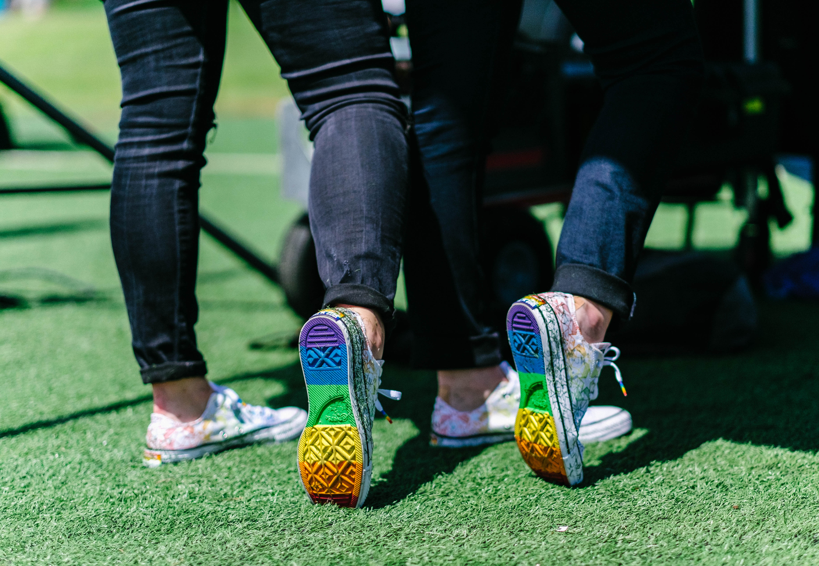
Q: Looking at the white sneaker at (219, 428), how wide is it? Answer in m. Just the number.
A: 0.10
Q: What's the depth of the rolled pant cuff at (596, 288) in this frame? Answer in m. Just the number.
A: 1.47
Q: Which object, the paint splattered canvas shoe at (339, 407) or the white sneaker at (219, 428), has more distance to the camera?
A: white sneaker
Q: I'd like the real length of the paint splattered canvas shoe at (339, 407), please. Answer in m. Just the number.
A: 0.24
